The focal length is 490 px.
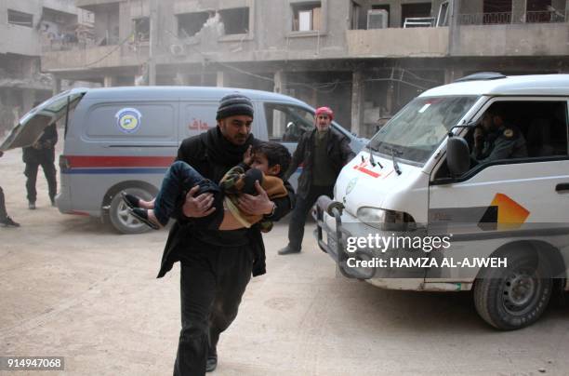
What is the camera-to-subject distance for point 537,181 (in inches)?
141

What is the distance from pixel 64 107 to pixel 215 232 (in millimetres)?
5231

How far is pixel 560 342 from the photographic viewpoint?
355cm

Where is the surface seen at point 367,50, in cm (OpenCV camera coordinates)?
(288, -475, 1708)

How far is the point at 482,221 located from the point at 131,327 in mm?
2711

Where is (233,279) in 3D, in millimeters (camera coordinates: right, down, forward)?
(-272, 491, 2645)

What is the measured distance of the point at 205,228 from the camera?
2.48 metres

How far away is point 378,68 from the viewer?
18.1 meters

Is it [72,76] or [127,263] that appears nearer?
[127,263]

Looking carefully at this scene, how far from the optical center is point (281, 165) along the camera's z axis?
2.52m

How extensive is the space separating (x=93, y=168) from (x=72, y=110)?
98cm

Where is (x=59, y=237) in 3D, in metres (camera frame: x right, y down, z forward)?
(-2.99, 0.66, 6.54)

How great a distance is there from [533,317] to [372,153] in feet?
6.08

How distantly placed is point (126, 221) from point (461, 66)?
13.8 meters

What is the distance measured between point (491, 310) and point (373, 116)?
15.4 meters

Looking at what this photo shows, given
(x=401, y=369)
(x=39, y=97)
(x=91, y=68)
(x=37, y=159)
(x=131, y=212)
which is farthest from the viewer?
(x=39, y=97)

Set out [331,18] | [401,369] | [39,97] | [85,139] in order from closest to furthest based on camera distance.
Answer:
[401,369]
[85,139]
[331,18]
[39,97]

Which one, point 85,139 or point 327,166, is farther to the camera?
point 85,139

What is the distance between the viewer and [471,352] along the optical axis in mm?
3418

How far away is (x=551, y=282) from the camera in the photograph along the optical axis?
148 inches

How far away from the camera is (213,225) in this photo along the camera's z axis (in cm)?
245

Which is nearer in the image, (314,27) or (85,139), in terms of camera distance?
(85,139)

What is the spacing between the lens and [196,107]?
6.80 metres
